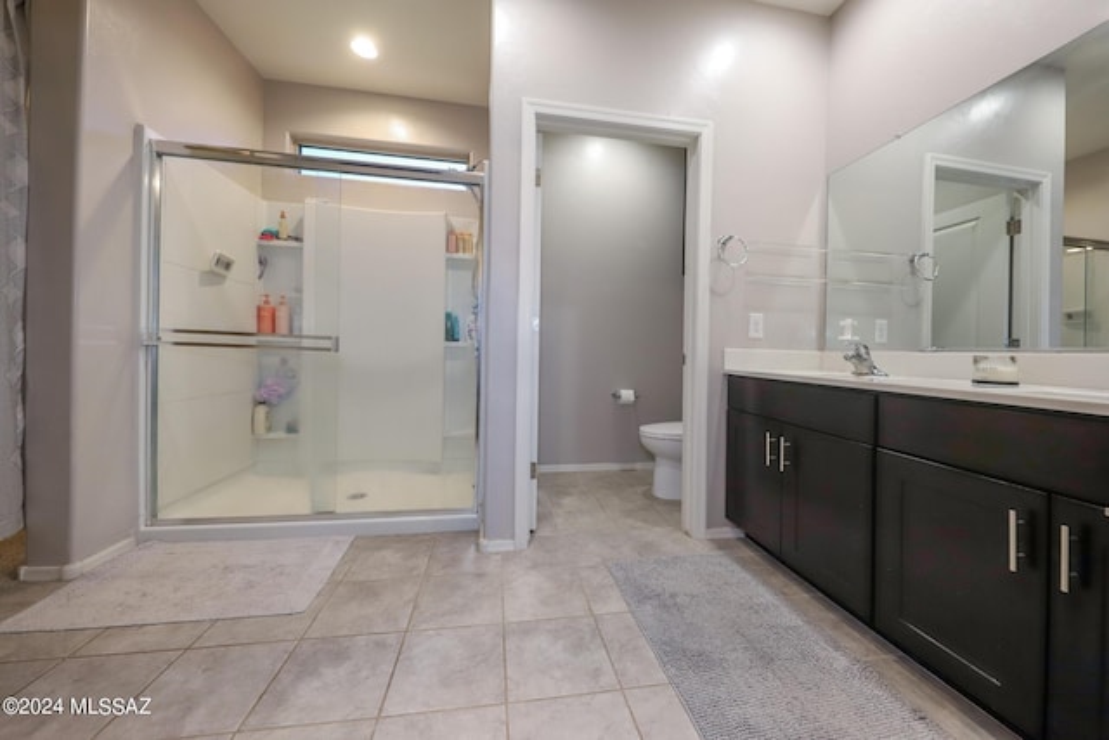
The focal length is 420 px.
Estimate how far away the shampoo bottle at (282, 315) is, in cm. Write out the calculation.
Edge pixels: (282, 295), (282, 334)
Physical size ≈ 21.2 cm
Size in pixels = 334 − 295 = 39 px
Depth = focal length × physical size / size in pixels = 420 × 21.2 / 39 = 228.3 cm
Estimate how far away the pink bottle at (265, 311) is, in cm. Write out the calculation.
Edge pixels: (265, 294), (265, 334)
Physical size ≈ 21.5 cm
Size in pixels = 334 − 294 = 40 px
Depth = focal length × physical size / size in pixels = 420 × 21.5 / 40 = 225.8 cm
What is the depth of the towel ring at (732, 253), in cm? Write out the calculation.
Edge pixels: (732, 234), (732, 268)
Physical size ≈ 16.5 cm
Size in pixels = 268 − 234 = 34 px
Depth = focal length × physical size / size in pixels = 420 × 16.5 / 34 = 203.8 cm
